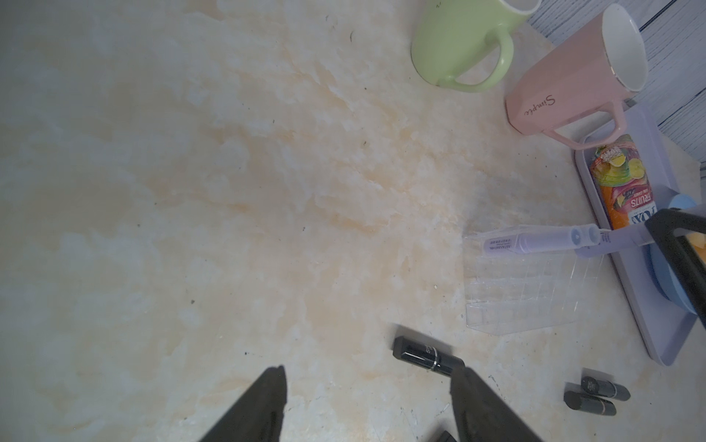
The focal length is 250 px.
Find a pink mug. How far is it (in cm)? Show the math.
Pixel: (592, 72)
Opposite edges: (554, 49), (621, 134)
Apparent size = sqrt((621 - 554)^2 + (134 - 49)^2) = 108 px
Physical size ≈ 10.7 cm
Distance = focal length * physical size / apparent size = 250 * 10.7 / 108 = 24.8 cm
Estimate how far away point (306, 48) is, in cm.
23.3
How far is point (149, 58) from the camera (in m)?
0.185
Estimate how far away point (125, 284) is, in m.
0.166
